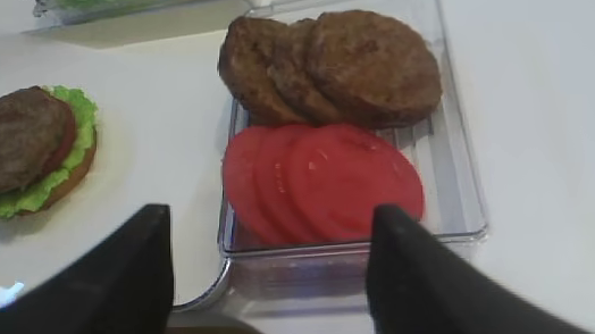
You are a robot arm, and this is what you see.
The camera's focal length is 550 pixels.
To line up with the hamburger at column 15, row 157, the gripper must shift left.
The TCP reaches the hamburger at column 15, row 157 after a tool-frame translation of 6.7 inches to the left, 3.3 inches down and 9.3 inches forward.
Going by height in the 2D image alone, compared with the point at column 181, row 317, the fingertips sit higher.
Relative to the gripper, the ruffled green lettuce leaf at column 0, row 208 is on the left.
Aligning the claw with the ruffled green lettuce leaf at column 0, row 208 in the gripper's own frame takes 7.0 inches to the left and 4.6 inches down.
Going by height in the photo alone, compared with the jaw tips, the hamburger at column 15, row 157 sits higher.
